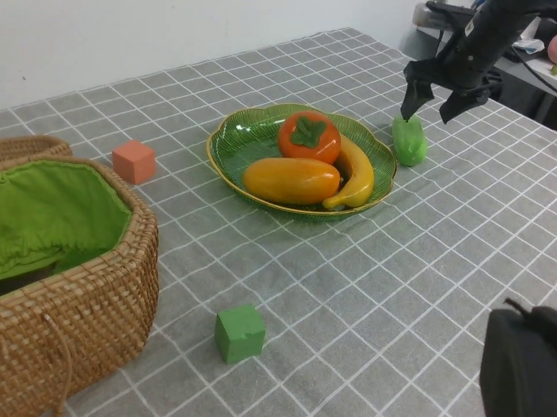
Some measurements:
The z-distance from the camera to the spot at pixel column 322, row 365 is 497 millimeters.
A string stretched from the spot at pixel column 357, row 156 to the spot at pixel column 319, row 191 would measure 98 millimeters.
The z-distance from the camera to the spot at pixel column 339, row 125 is 747 millimeters.
The distance from the camera to the spot at pixel column 172, row 45 is 878 millimeters.
The distance from the camera to the spot at pixel column 355, row 236 is 653 millimeters.
